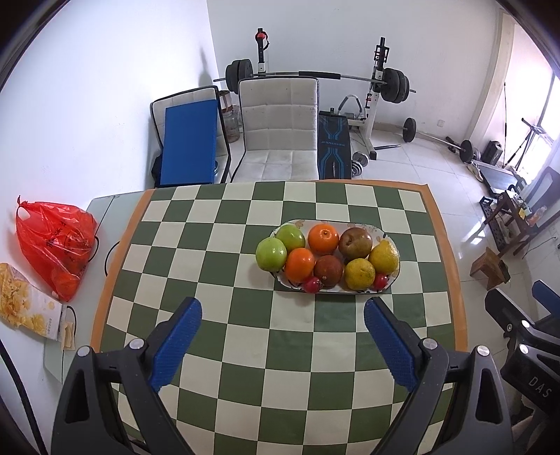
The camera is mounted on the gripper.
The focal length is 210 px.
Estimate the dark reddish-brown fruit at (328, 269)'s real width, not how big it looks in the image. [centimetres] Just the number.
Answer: 5.5
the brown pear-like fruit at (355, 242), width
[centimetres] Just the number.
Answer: 6.2
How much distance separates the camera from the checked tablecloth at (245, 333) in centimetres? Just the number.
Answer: 36.3
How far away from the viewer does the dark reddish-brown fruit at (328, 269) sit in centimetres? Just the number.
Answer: 36.0
